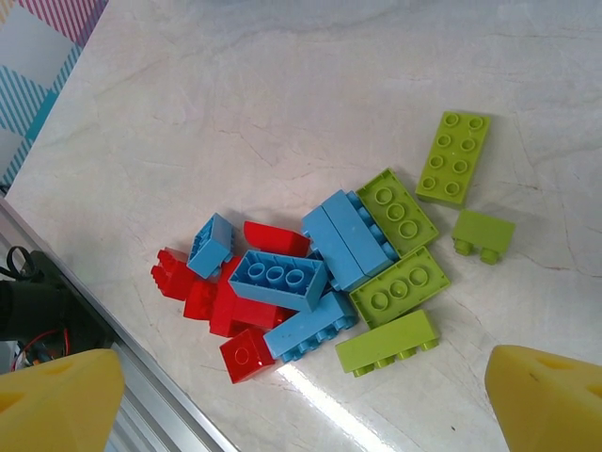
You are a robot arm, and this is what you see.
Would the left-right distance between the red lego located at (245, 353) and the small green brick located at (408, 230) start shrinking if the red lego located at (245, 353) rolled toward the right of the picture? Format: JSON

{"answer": "yes"}

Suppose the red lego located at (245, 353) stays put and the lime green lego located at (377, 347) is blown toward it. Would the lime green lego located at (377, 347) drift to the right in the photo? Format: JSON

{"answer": "no"}

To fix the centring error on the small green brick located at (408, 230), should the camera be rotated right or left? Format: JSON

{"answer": "right"}

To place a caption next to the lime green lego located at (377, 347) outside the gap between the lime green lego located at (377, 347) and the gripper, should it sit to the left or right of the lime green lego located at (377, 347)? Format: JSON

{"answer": "right"}

